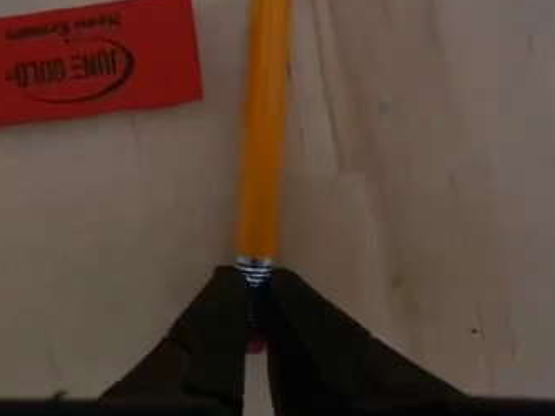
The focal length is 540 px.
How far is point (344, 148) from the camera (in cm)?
9.2
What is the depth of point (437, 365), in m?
0.099
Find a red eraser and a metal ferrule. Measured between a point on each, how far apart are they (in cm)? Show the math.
Red eraser: at (75, 59), depth ≈ 8.9 cm
Metal ferrule: at (252, 268), depth ≈ 9.5 cm
Difference across the image ≈ 4.6 cm
Depth difference = 9.5 − 8.9 = 0.6 cm
Distance = √(difference across the image² + depth difference²) = √(4.6² + 0.6²) = 4.6 cm
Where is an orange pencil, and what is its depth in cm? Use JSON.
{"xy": [265, 85], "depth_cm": 8.9}
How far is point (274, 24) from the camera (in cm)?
8.7
